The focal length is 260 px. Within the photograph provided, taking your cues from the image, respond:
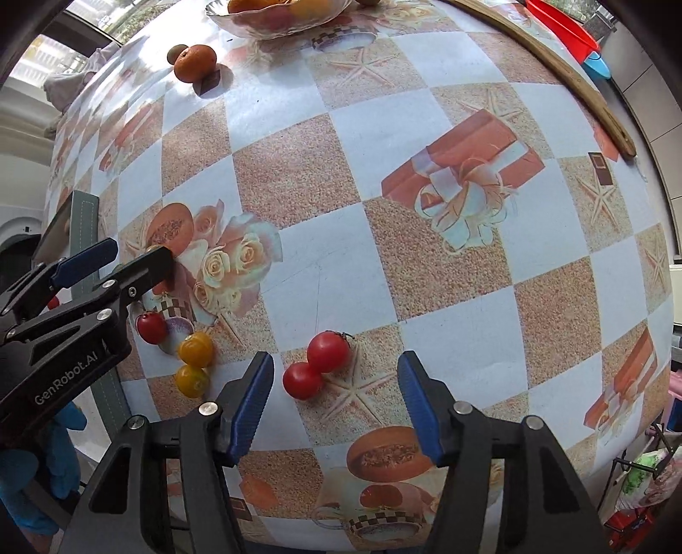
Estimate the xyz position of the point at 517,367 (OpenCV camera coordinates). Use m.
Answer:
(0.100, 0.042, 0.114)

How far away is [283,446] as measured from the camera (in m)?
0.140

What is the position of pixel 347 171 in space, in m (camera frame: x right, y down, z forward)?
(0.007, -0.063, 0.129)

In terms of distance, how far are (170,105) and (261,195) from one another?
155 mm

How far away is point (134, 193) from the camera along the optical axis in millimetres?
163

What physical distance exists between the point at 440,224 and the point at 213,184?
137 mm

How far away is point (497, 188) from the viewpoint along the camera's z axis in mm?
114

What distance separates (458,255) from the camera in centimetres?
12.0

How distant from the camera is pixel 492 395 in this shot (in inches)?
4.59

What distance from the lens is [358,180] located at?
0.128 meters

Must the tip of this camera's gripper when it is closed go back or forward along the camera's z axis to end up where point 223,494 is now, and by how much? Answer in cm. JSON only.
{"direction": "back", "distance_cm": 8.5}

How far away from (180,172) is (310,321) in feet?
0.468

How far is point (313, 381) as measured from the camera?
121 millimetres

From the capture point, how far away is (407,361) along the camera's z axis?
0.103 meters

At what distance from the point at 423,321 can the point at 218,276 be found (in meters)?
0.118

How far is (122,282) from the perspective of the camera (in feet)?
0.324

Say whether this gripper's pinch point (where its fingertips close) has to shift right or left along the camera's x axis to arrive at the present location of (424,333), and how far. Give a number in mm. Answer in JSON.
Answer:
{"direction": "right", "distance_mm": 44}

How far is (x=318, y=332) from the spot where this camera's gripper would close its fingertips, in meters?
0.018

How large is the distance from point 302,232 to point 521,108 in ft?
0.545

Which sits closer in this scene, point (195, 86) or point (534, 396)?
point (534, 396)

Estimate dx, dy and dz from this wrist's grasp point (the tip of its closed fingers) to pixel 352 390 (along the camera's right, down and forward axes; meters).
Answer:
(0.008, 0.016, 0.003)

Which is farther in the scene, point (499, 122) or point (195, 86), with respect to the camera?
point (195, 86)

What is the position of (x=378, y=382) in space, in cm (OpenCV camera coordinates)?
(2.3, 4.8, 12.9)

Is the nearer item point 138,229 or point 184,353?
point 184,353

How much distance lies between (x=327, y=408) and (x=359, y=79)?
200 millimetres
